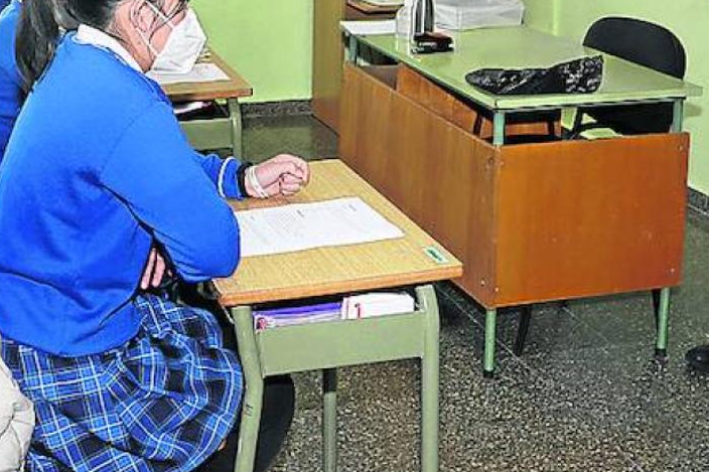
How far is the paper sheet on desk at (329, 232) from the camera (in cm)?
249.2
